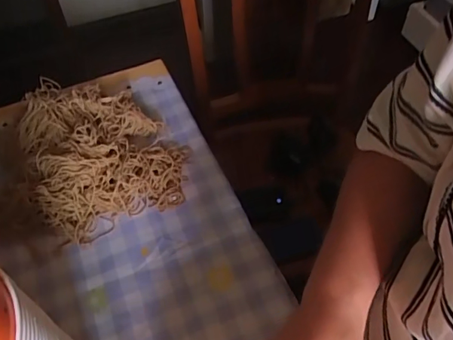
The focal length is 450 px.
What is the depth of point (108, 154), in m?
0.670
